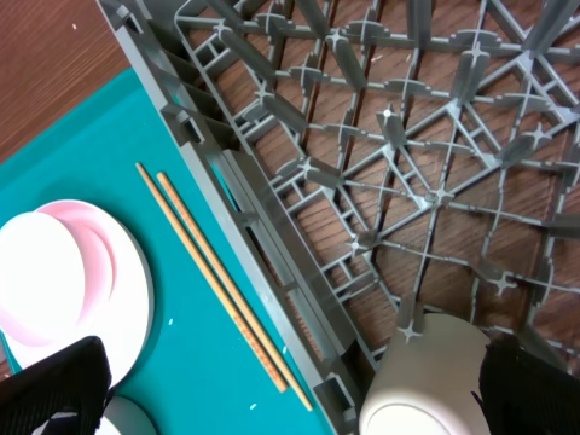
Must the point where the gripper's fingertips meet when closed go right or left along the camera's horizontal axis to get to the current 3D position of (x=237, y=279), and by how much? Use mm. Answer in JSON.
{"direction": "left", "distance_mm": 45}

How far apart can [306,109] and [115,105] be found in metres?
0.194

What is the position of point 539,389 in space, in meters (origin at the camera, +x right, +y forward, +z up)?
(0.047, 0.073, -0.032)

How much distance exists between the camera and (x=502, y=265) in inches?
10.60

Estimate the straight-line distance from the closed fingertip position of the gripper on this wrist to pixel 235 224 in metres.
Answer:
0.140

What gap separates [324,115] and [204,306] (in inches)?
7.60

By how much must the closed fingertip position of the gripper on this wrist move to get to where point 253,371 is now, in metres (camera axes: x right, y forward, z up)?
(-0.032, 0.238, -0.096)

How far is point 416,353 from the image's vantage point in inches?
8.26

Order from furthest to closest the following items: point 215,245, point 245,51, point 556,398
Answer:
point 215,245 → point 245,51 → point 556,398

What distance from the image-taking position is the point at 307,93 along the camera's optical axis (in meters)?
0.307

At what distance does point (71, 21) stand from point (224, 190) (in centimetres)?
30.4

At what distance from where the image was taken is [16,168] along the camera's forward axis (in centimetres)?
41.0

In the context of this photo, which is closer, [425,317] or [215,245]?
[425,317]

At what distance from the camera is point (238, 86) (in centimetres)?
33.9

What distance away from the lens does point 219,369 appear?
34.3 cm

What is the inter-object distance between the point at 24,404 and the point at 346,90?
28.6 centimetres

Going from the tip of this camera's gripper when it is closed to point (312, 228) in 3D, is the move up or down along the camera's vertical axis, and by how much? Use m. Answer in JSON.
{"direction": "up", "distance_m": 0.025}

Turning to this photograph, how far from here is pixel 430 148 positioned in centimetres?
28.2

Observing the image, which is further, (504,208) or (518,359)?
(504,208)

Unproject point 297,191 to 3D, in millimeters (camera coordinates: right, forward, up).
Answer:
(6, 309, 20)

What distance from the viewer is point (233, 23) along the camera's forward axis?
0.316 meters

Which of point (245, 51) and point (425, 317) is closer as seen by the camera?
point (425, 317)

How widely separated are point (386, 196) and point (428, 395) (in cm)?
15.2

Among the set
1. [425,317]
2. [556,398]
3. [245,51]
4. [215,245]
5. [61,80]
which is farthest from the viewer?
[61,80]

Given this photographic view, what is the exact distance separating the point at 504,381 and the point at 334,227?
0.740ft

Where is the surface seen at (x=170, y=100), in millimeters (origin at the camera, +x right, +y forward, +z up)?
(-76, 251, 75)

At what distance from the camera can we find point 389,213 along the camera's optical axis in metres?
0.294
